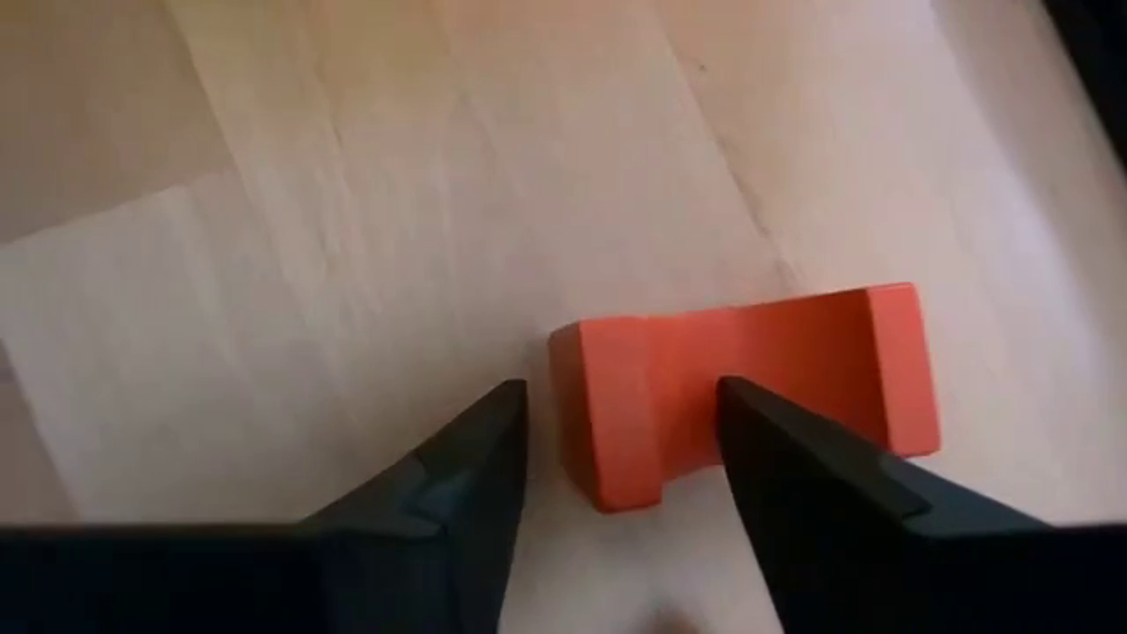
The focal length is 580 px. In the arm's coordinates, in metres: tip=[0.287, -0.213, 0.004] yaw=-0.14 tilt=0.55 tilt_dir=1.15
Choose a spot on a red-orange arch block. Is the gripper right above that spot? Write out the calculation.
Red-orange arch block: pixel (773, 381)
Where the gripper would land: (619, 415)
Gap right in the picture ≈ 0.027 m
Gap up in the picture ≈ 0.007 m
Picture right, in the arm's axes = (cos(yaw), sin(yaw)) = (cos(-0.14), sin(-0.14)) = (0.990, -0.140)
Picture up, in the arm's axes = (-sin(yaw), cos(yaw)) = (0.140, 0.990)
Move = gap right * picture right + gap up * picture up = 0.027 * (0.990, -0.140) + 0.007 * (0.140, 0.990) = (0.028, 0.003) m
Target = tip + move = (0.287, -0.213) + (0.028, 0.003) = (0.315, -0.210) m
Distance to move = sqrt(0.028^2 + 0.003^2) = 0.028 m
Lined up (within 0.02 m)? 0.028 >= 0.02, so no
